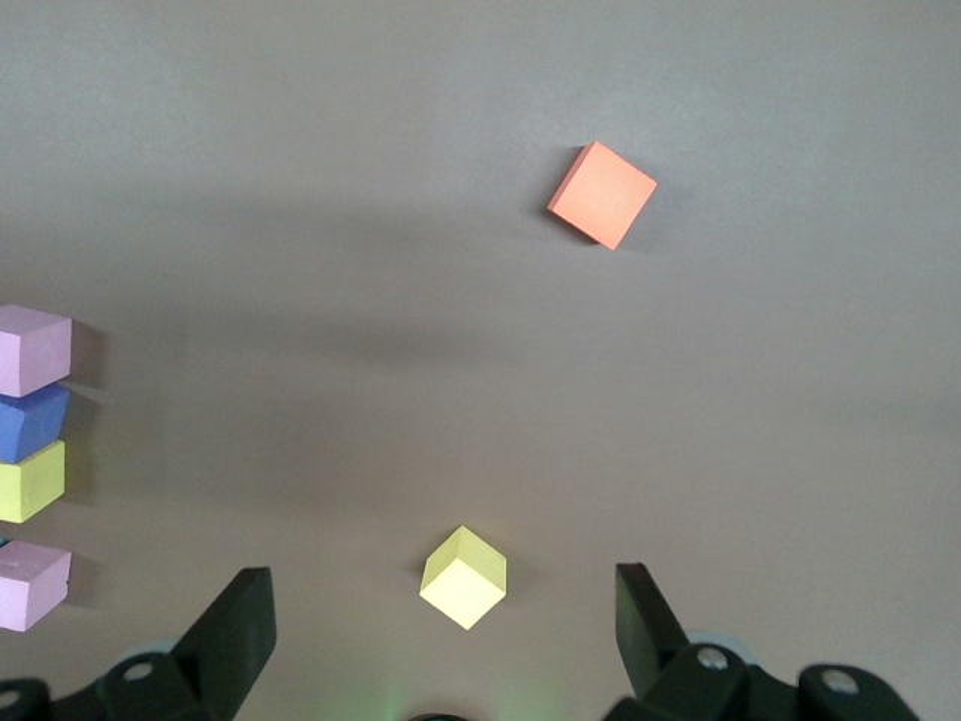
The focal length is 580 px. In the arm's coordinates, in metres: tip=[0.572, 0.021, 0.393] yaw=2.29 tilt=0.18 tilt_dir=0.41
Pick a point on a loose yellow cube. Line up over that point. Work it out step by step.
Loose yellow cube: pixel (463, 577)
Where the gripper would land: (492, 305)
Error right in the picture ≈ -0.027 m
Error up in the picture ≈ -0.257 m
Picture right, in the arm's axes = (cos(yaw), sin(yaw)) = (cos(2.29), sin(2.29)) = (-0.659, 0.752)
Picture up, in the arm's axes = (-sin(yaw), cos(yaw)) = (-0.752, -0.659)
Move = error right × picture right + error up × picture up = -0.027 × (-0.659, 0.752) + (-0.257) × (-0.752, -0.659) = (0.211, 0.149) m
Target = tip + move = (0.572, 0.021) + (0.211, 0.149) = (0.783, 0.170) m
Length of the move = √(0.211² + 0.149²) = 0.258 m
Lined up already (within 0.02 m)? 0.258 ≥ 0.02, so no
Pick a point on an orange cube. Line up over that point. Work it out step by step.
Orange cube: pixel (602, 194)
Where the gripper would land: (492, 305)
Error right in the picture ≈ 0.089 m
Error up in the picture ≈ 0.100 m
Picture right, in the arm's axes = (cos(yaw), sin(yaw)) = (cos(2.29), sin(2.29)) = (-0.659, 0.752)
Picture up, in the arm's axes = (-sin(yaw), cos(yaw)) = (-0.752, -0.659)
Move = error right × picture right + error up × picture up = 0.089 × (-0.659, 0.752) + 0.100 × (-0.752, -0.659) = (-0.134, 0.001) m
Target = tip + move = (0.572, 0.021) + (-0.134, 0.001) = (0.438, 0.022) m
Length of the move = √((-0.134)² + 0.001²) = 0.134 m
Lined up already (within 0.02 m)? 0.134 ≥ 0.02, so no
